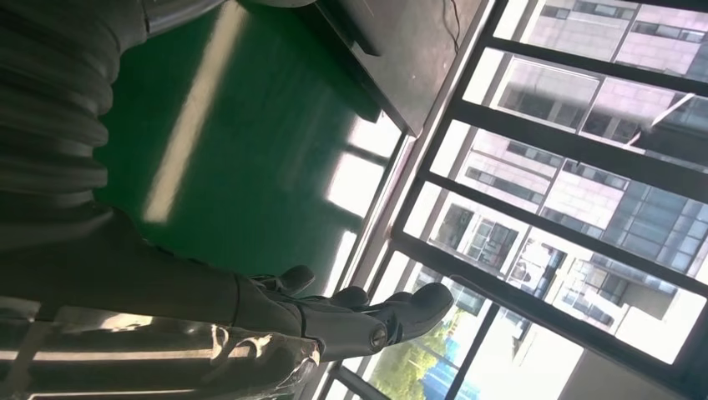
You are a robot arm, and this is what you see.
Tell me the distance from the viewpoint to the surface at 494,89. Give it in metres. Depth: 2.37 m.
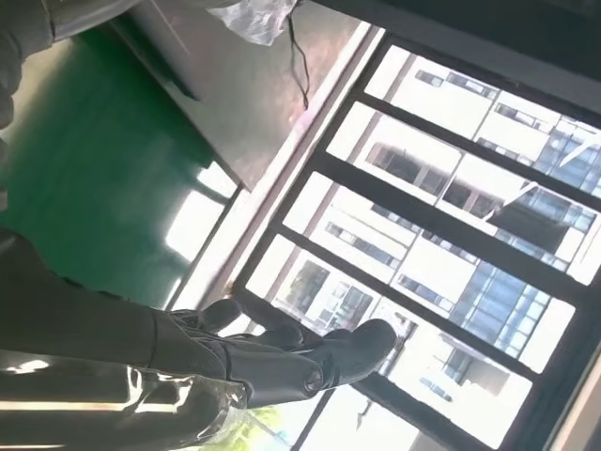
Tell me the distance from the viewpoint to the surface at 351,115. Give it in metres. Depth: 2.55 m.
